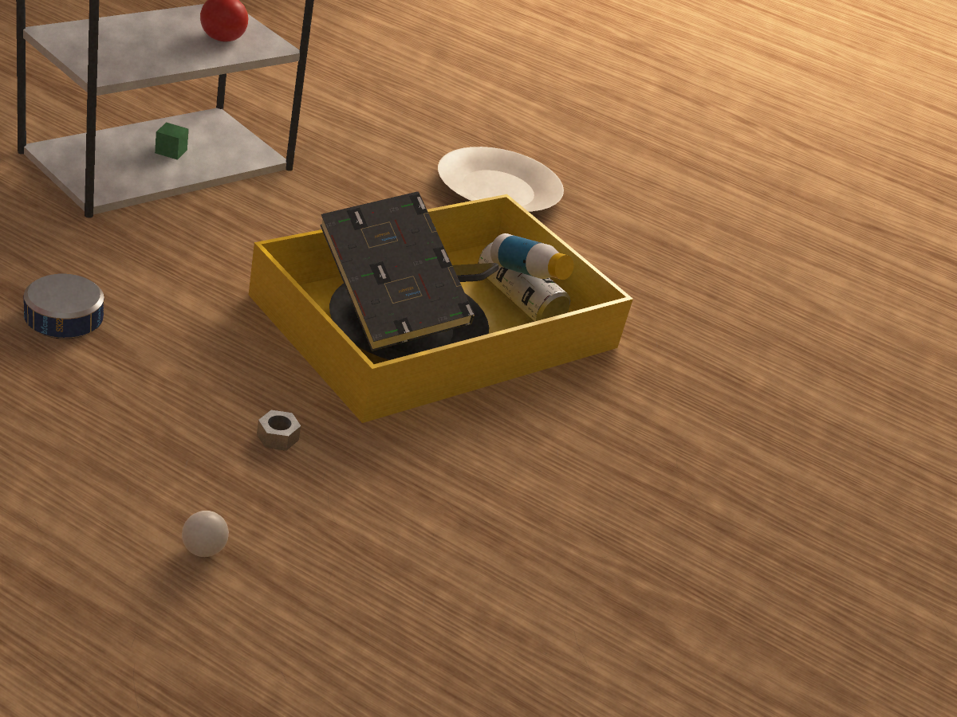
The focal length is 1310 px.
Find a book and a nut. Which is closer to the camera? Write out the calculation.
Book: at (395, 270), depth ≈ 150.1 cm
Nut: at (278, 430), depth ≈ 136.3 cm
Depths: 136.3 < 150.1
Closer to the camera: nut
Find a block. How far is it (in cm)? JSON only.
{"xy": [171, 141], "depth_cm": 177.4}
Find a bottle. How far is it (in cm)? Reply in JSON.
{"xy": [530, 257], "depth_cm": 157.9}
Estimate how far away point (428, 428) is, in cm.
144.7
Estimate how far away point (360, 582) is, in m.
1.24
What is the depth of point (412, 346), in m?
1.55
